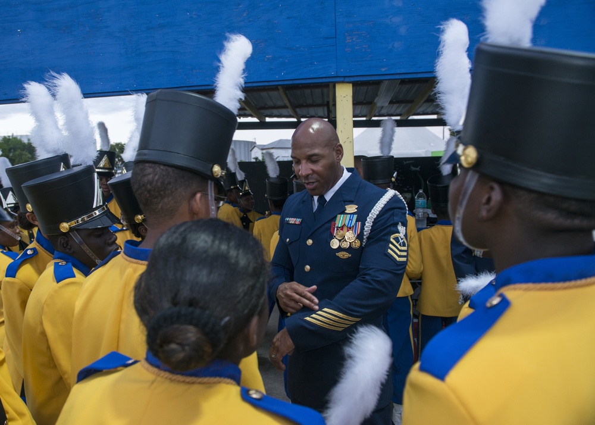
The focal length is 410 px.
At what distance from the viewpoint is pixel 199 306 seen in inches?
36.4

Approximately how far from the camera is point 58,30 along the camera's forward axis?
4719 mm

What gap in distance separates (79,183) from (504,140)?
7.64 feet

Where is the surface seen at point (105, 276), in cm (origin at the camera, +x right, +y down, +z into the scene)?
(-80, 26, 170)

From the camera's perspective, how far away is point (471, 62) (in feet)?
12.6

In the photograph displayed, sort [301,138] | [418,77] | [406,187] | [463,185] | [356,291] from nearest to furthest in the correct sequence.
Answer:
[463,185] < [356,291] < [301,138] < [418,77] < [406,187]

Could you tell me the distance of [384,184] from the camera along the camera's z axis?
5.11 m

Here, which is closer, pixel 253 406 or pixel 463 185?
pixel 253 406

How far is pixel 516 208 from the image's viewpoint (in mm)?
1056

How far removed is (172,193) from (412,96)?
17.1 ft

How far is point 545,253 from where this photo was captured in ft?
3.40

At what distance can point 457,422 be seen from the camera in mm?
818

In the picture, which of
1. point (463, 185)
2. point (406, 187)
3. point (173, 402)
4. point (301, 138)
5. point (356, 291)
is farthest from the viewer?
point (406, 187)

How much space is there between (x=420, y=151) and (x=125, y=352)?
897 centimetres

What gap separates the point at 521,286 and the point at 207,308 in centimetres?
76

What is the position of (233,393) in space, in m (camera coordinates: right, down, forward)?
(-0.15, 0.44, 0.99)

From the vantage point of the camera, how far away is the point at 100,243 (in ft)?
8.16

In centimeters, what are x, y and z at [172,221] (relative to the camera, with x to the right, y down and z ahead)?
(-52, 4, 170)

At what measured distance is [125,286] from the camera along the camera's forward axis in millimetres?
1587

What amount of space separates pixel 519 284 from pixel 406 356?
3.56 metres

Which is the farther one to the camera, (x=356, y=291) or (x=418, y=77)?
(x=418, y=77)

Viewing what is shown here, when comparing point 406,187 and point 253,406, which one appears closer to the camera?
point 253,406

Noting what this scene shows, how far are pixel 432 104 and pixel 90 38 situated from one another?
5.24 m
